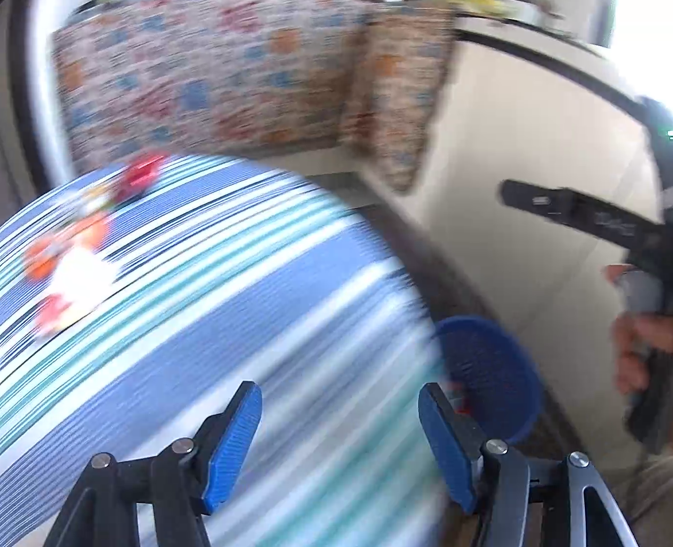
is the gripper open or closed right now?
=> it's open
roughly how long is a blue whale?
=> a big adult blue whale can be around 25 to 30 metres long.
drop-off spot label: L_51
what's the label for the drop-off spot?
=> L_51
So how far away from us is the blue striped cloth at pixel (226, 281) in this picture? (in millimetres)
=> 237
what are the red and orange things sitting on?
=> a table with a striped cover
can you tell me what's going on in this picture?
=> it's a blurry view past two gripper fingers of a striped table with a few colourful items on it, with a round blue container lower down and a hand holding a dark device on the right.
